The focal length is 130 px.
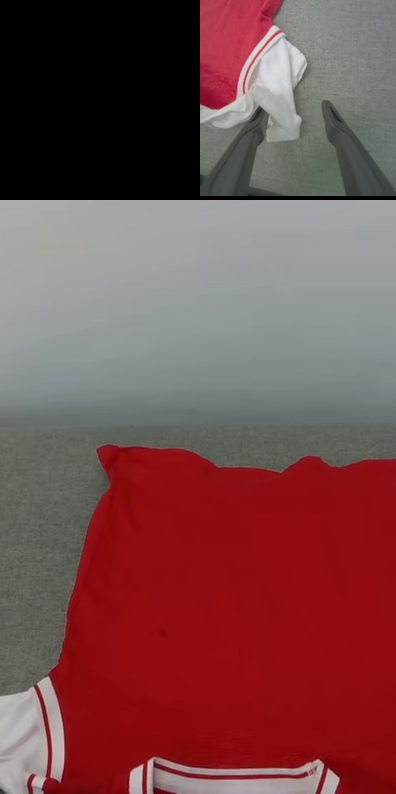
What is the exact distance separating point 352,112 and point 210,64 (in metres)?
0.160

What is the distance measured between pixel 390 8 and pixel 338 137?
0.151 meters

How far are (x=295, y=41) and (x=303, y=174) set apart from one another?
0.131 m

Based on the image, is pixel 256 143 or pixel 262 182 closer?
pixel 256 143

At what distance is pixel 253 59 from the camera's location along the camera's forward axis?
12.7cm

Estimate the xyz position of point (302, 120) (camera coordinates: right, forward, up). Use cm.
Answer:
(0.5, 12.5, -2.1)

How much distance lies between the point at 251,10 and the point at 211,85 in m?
0.102

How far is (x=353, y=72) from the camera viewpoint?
0.414ft

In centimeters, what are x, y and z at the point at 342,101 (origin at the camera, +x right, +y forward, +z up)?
(4.0, 12.2, -0.3)

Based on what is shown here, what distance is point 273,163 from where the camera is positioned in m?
0.125

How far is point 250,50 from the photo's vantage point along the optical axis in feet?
0.446

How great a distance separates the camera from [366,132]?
0.383ft

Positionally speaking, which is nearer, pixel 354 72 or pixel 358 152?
pixel 358 152

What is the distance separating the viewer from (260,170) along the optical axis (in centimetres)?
12.6

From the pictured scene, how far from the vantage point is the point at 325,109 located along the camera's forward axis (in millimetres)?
98

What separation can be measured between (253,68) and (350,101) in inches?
3.74

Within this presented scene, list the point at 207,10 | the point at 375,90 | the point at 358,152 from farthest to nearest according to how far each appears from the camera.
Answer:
the point at 207,10 → the point at 375,90 → the point at 358,152

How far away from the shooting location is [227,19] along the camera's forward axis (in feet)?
0.520

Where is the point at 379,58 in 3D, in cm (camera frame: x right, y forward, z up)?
(7.7, 12.6, 3.8)

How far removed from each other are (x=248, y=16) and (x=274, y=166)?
0.556 feet

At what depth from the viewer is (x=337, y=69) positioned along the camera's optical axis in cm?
12.8

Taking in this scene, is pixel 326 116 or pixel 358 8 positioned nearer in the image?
pixel 326 116

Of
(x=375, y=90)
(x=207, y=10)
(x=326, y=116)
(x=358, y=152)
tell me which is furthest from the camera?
(x=207, y=10)
